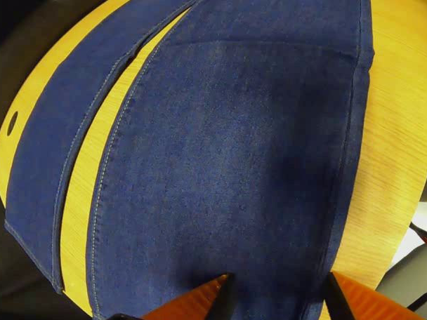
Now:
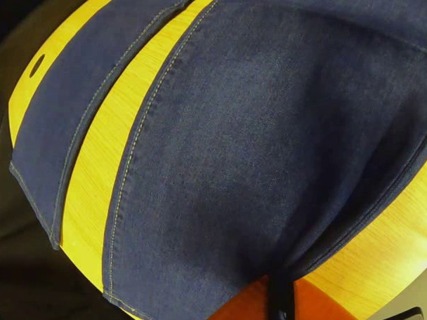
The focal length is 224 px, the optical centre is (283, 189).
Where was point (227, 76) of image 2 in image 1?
[174, 106]
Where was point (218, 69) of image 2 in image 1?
[167, 103]
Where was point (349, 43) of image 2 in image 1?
[266, 58]
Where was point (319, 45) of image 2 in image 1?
[243, 66]
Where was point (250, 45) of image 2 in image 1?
[189, 78]
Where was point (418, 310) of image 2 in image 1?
out of view
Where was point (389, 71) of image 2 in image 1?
[304, 71]
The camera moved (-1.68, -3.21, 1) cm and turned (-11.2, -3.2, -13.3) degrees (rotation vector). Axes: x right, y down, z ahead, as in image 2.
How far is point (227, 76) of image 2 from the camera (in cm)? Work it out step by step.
Same point in image 1: (174, 106)
Lens distortion: too large to triangulate
Depth ≈ 11.4 cm
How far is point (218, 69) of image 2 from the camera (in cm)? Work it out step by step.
Same point in image 1: (167, 103)
Lens distortion: too large to triangulate
Depth ≈ 11.4 cm
